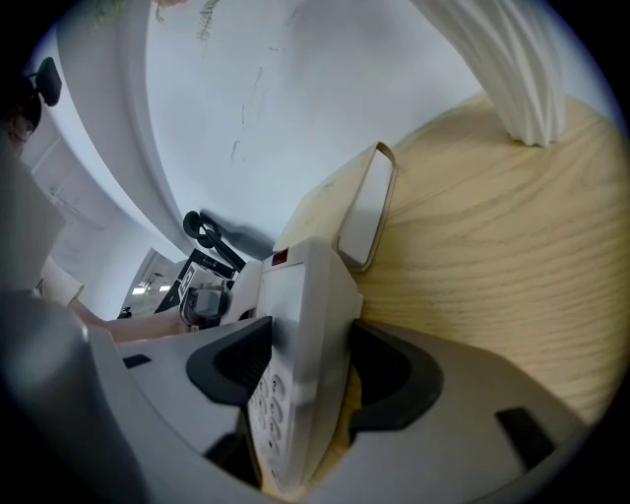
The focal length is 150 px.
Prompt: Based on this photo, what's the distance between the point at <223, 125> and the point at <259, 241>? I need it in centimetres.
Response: 57.4 centimetres

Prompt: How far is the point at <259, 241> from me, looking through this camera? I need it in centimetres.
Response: 75.8 centimetres

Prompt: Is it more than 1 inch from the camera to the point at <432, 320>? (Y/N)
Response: Y

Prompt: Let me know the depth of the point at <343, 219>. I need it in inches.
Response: 5.1 inches

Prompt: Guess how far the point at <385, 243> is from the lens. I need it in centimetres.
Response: 13.7 centimetres

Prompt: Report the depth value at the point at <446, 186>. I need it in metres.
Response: 0.102 metres

